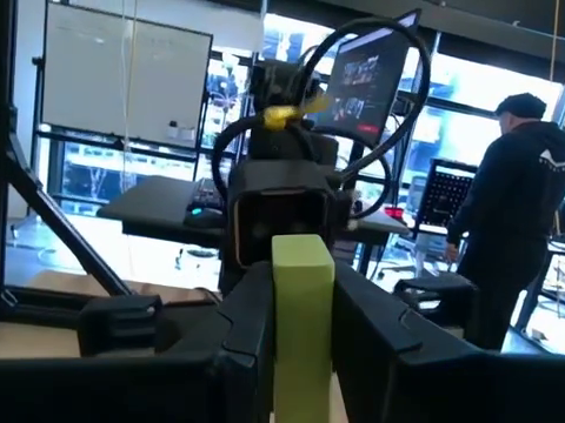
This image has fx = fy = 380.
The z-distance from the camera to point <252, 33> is 3.17 meters.
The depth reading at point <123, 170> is 3.10 meters.
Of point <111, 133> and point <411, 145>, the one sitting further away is point <411, 145>.
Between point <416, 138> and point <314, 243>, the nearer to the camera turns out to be point <314, 243>.
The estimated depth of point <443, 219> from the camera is 2.26 meters.
